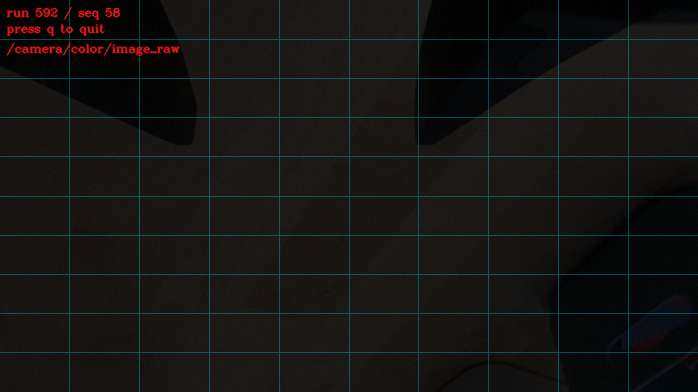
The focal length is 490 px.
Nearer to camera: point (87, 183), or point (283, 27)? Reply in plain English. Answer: Point (283, 27) is closer.
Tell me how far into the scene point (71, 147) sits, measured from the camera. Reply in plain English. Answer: The camera is 20.2 centimetres from point (71, 147).
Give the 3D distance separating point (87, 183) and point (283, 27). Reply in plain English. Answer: 11.2 centimetres or so.
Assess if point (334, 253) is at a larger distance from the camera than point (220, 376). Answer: nope
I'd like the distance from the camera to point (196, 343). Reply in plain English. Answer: I'd estimate 28.9 centimetres.
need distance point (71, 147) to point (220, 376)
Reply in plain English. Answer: Somewhere around 17.8 centimetres.
